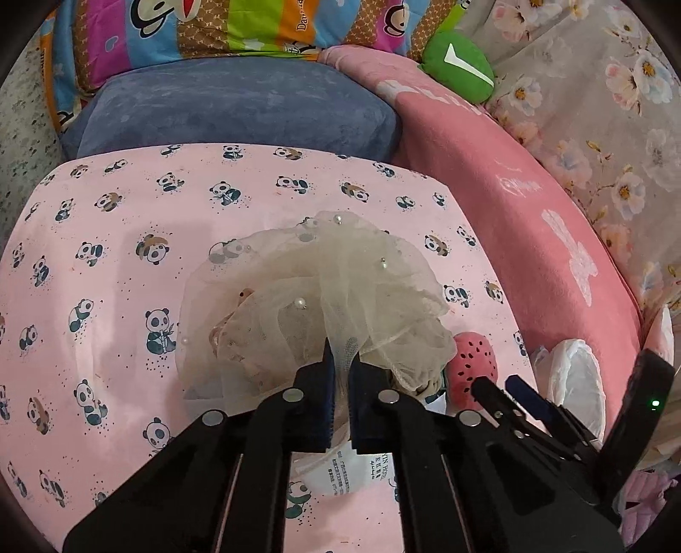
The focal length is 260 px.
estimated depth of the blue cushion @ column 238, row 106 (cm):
36.1
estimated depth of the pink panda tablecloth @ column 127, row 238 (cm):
18.0
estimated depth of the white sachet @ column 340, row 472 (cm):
12.4
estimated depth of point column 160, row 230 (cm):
19.5
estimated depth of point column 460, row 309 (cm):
26.2
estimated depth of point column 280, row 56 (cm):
58.6
